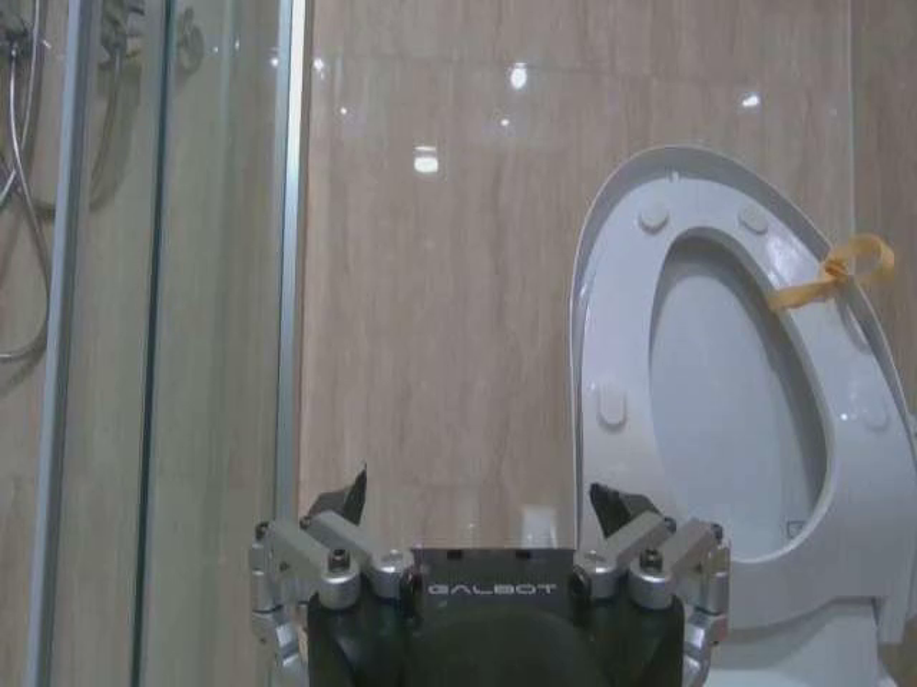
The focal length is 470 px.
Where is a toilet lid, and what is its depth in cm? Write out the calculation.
Position in the image: (755, 421)
Edges: (573, 392), (901, 392)
Span in pixels = 901 − 573 = 328 px
Real span ≈ 36.1 cm
Distance from the camera = focal length × real span / span in pixels = 470 × 36.1 / 328 = 51.7 cm
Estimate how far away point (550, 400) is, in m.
0.77
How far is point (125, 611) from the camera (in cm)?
37.8
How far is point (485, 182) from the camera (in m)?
0.82
